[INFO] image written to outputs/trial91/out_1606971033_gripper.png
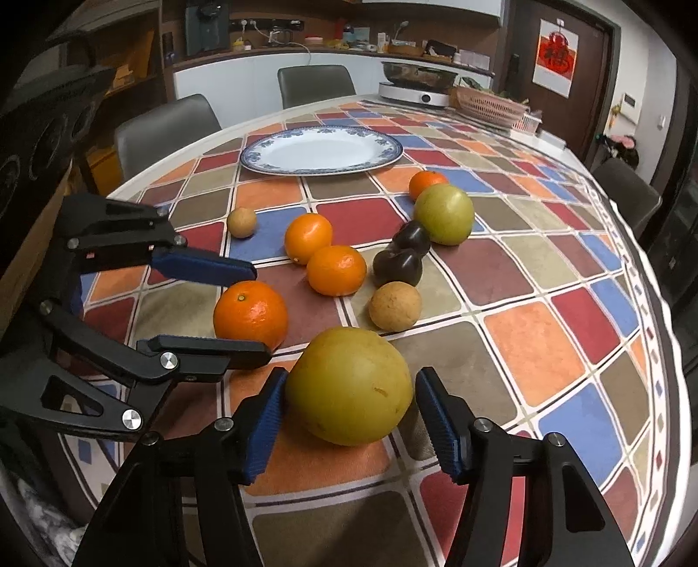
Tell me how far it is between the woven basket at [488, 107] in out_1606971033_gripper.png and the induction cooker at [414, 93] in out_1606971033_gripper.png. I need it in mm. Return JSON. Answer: {"answer_mm": 229}
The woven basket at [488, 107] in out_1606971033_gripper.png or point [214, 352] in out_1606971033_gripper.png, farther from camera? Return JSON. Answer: {"answer": "woven basket at [488, 107] in out_1606971033_gripper.png"}
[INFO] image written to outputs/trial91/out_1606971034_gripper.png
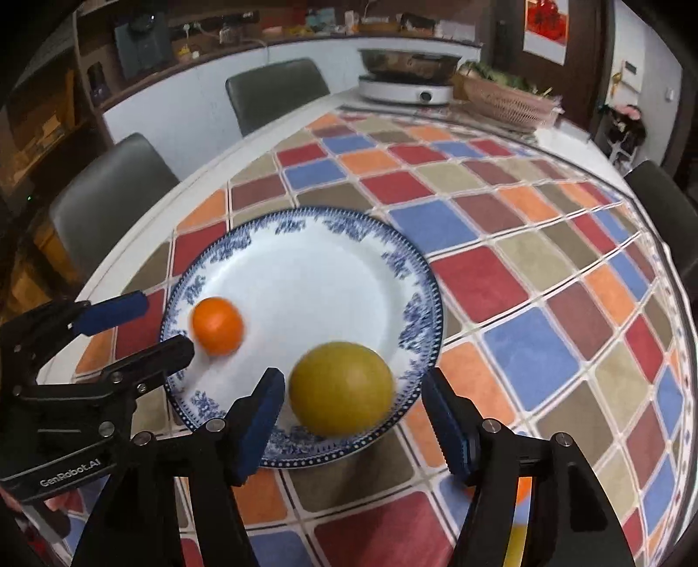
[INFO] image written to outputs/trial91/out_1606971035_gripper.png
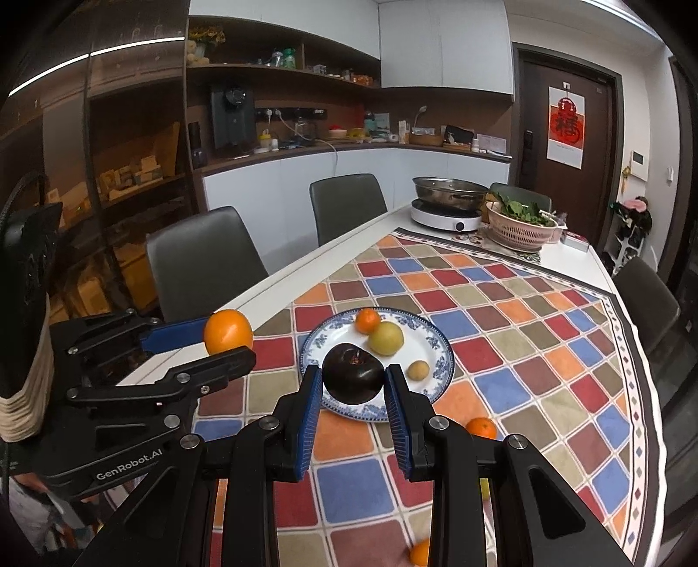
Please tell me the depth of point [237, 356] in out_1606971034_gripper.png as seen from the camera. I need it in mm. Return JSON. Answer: {"answer_mm": 173}
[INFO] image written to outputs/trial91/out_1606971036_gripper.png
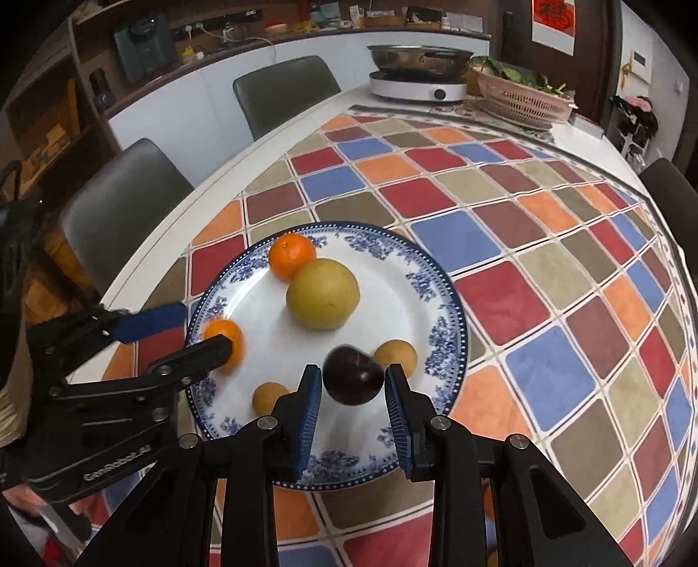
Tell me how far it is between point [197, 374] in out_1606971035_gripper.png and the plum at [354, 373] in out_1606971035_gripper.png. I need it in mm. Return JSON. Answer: {"answer_mm": 77}
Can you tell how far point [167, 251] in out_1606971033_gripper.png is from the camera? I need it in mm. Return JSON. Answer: {"answer_mm": 112}
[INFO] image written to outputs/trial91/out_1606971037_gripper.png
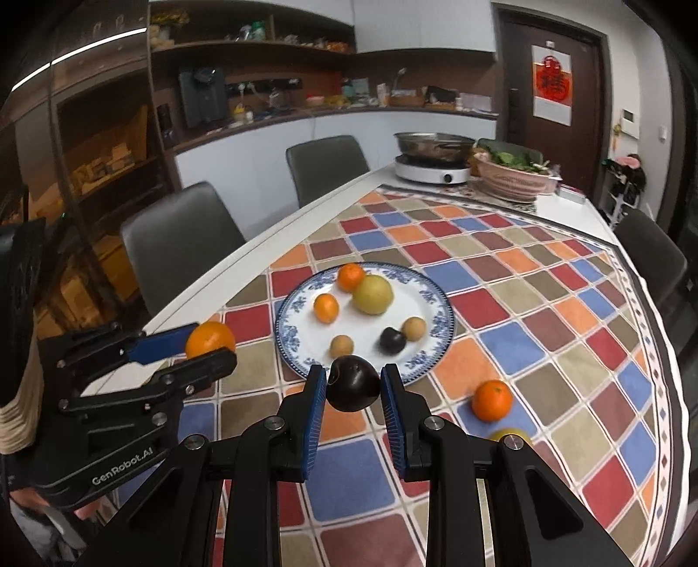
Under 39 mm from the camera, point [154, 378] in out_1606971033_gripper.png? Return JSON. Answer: {"answer": false}
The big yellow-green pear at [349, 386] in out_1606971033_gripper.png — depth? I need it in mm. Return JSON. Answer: {"answer_mm": 83}
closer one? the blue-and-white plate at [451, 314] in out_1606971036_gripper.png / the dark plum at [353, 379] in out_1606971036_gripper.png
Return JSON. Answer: {"answer": "dark plum"}
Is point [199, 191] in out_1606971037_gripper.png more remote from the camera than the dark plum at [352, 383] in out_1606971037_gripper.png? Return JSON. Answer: {"answer": true}
